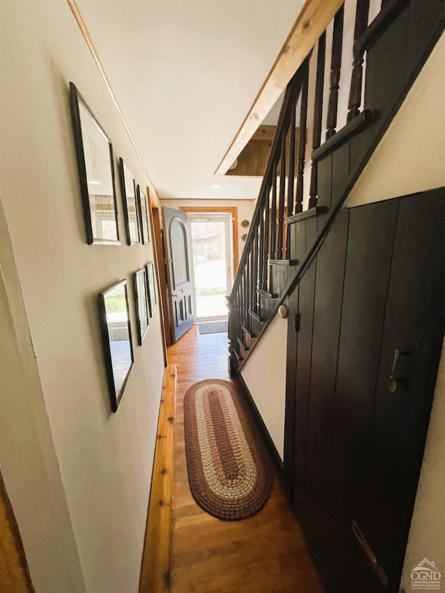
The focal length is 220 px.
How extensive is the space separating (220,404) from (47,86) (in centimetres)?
232

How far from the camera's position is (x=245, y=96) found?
122 cm

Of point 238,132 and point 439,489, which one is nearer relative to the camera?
point 439,489

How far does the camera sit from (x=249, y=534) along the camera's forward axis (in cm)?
123

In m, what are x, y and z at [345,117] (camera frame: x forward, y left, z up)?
(1.47, -0.82, 1.19)

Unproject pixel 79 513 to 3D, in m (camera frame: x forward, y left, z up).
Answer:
(0.53, 0.34, -0.52)

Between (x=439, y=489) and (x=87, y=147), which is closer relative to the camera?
(x=439, y=489)

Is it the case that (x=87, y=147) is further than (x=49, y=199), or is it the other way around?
(x=87, y=147)

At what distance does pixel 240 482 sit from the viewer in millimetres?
1484

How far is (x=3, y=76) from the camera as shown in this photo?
39 centimetres

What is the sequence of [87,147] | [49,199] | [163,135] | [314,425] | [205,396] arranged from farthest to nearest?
[205,396]
[163,135]
[314,425]
[87,147]
[49,199]

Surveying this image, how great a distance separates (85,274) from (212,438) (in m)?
1.71

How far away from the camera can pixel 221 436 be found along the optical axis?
5.98 ft

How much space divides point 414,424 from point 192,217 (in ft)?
13.6

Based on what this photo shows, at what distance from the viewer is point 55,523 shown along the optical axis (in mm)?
438

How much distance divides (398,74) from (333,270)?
0.54 m

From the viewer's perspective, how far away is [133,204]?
1.42m

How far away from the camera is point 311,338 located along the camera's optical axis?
1001 millimetres

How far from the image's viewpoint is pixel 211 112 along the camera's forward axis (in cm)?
134

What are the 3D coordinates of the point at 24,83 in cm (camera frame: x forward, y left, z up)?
(45, 40, 44)

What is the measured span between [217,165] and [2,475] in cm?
247

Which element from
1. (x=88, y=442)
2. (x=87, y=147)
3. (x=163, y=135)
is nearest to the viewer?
(x=88, y=442)

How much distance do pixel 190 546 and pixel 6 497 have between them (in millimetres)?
1330
